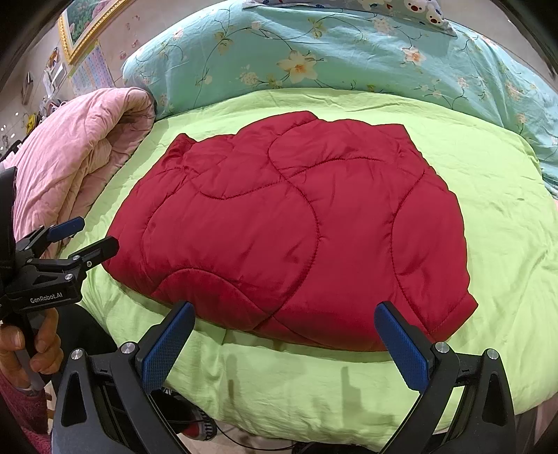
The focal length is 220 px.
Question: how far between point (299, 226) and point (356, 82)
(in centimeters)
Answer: 53.1 centimeters

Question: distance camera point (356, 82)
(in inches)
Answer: 17.7 inches

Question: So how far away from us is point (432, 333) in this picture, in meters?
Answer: 0.130 meters

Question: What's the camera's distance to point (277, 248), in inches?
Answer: 6.7 inches

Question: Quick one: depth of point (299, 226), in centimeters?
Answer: 17.3 centimeters

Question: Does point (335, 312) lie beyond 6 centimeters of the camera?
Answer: Yes

